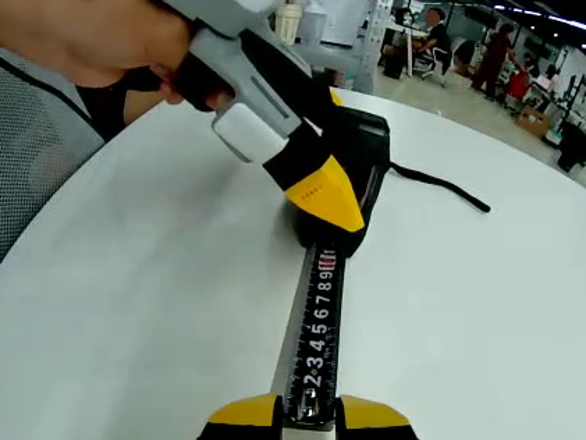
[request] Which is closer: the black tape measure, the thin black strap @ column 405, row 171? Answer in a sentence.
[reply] In this photo, of the black tape measure and the thin black strap @ column 405, row 171, the one closer to the camera is the black tape measure.
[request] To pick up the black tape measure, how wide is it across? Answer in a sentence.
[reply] From the image, the width of the black tape measure is estimated at 0.020 m.
